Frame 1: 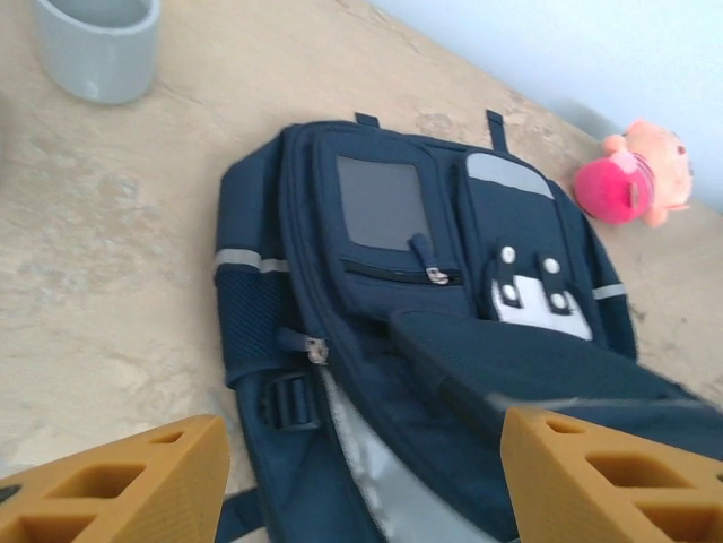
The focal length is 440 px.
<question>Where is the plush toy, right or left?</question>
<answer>right</answer>
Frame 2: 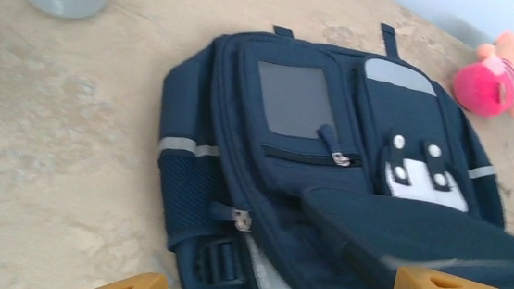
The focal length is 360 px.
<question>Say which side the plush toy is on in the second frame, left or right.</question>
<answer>right</answer>
